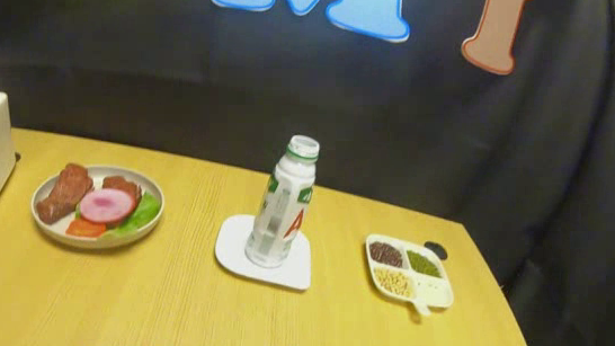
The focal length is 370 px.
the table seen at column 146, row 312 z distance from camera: 14 inches
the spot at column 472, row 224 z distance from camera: 33 inches
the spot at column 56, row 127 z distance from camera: 26 inches
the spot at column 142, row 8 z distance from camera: 22 inches
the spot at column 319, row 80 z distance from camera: 26 inches
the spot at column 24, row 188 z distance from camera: 19 inches
